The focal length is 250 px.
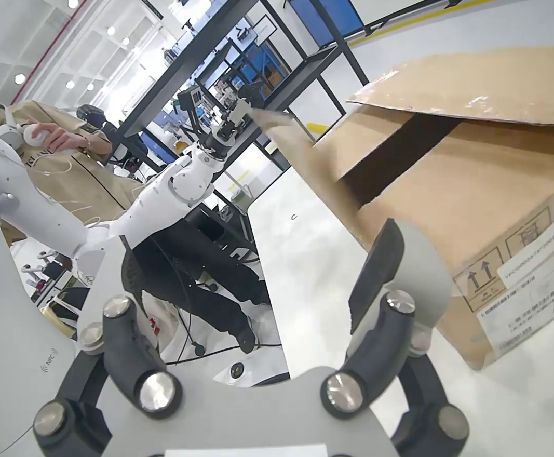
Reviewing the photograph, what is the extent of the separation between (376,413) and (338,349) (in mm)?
83

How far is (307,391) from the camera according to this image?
6.5 cm

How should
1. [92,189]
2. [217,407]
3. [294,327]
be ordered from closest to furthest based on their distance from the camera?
[217,407]
[294,327]
[92,189]

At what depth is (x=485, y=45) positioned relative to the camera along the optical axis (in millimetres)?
1510

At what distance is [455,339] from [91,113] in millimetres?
2031

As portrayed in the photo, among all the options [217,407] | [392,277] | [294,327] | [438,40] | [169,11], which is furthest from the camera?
[169,11]

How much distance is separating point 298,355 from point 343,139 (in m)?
0.322

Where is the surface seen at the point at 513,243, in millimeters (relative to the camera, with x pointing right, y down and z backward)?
(148, 11, -161)

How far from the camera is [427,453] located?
6.7 centimetres

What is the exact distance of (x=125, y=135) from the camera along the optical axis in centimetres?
82.8

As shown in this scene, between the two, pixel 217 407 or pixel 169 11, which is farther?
pixel 169 11

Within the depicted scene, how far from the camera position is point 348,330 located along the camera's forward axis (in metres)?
0.370

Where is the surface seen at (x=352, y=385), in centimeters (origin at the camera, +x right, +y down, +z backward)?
(1.8, 3.8, -6.4)

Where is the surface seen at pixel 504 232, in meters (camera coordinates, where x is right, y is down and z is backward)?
(0.138, 0.004, -0.155)

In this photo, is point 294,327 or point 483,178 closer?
point 483,178

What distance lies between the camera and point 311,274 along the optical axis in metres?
0.476

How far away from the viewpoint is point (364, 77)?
2.994 ft

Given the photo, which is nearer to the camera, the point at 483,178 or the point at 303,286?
the point at 483,178

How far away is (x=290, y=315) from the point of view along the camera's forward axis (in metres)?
0.453

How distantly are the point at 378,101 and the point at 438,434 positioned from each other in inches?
12.98

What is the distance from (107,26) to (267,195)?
613.1 centimetres

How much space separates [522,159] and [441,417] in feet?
0.636

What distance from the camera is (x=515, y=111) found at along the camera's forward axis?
0.555 ft
